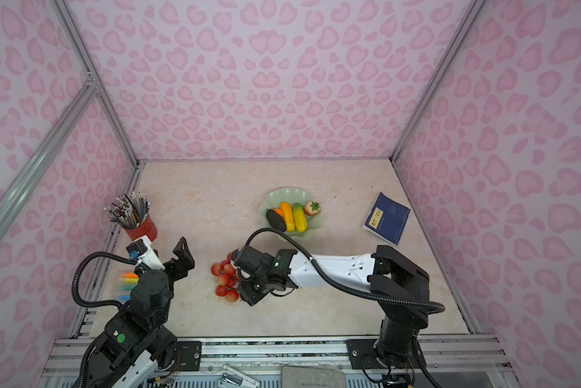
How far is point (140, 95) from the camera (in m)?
1.020
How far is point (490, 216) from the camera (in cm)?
79.8
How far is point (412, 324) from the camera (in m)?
0.471
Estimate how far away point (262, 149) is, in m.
1.235
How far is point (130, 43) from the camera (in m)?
0.884
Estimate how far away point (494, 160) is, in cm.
77.8
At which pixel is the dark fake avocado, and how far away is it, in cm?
(272, 216), 99.0 cm
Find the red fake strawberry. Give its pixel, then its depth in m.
(312, 208), 0.964 m
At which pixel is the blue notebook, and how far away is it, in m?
(387, 217), 1.025 m
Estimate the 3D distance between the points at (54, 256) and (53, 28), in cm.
65.3
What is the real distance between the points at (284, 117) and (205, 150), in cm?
38.2
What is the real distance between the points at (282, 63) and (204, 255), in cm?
71.9
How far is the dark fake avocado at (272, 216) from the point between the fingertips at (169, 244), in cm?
39.5
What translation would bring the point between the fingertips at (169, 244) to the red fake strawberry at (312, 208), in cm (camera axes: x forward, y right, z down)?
22.8, 43.8, -7.7
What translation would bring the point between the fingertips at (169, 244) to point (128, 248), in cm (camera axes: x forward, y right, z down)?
-13.6, -5.1, -2.1
